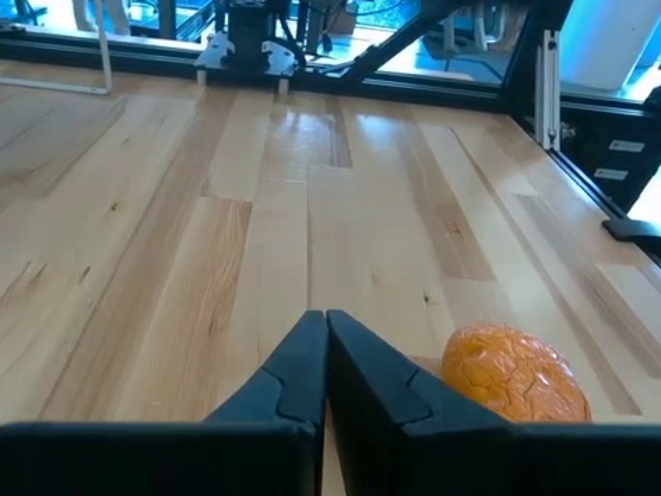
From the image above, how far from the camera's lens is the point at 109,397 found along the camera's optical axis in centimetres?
20.2

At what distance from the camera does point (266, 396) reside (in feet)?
0.208

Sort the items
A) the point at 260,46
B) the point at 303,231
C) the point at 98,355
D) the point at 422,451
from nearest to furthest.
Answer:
the point at 422,451 → the point at 98,355 → the point at 303,231 → the point at 260,46

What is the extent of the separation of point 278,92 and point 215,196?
0.279m

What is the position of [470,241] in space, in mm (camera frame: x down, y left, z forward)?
(-5, -106, 360)

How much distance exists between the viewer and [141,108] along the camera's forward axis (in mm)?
483

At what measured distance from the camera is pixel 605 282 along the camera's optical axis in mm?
341

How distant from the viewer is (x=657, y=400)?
25.9cm

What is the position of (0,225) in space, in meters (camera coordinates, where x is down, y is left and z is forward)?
(-0.015, 0.224, 0.287)

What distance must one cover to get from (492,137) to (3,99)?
549 millimetres

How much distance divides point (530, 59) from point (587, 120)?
0.124 metres

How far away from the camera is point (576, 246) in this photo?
0.377m

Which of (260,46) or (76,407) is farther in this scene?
(260,46)

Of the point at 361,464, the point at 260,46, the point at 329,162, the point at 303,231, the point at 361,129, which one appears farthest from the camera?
the point at 260,46

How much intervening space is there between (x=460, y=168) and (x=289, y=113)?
0.667ft

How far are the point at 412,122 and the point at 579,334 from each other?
34.6 cm

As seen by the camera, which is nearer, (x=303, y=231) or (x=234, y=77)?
(x=303, y=231)

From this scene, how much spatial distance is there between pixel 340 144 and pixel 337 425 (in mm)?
414

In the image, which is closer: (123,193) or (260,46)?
(123,193)

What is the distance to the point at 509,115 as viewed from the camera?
0.630 meters

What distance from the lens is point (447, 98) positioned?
0.620 metres

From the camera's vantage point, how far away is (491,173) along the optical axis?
1.541 feet

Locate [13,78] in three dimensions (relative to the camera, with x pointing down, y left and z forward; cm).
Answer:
(-20.0, 37.4, 50.0)
